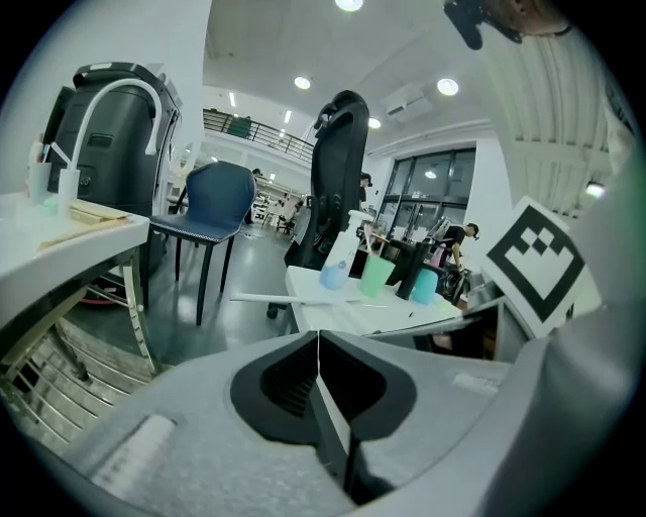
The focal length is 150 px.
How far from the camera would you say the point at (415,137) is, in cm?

390.9 cm from the camera.

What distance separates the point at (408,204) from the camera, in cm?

Depth: 484.5 cm.

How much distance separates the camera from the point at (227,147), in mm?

It's 4040 mm away.

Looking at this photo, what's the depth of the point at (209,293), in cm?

I'd estimate 82.2 cm.

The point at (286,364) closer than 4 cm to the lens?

No

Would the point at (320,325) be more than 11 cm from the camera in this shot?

Yes

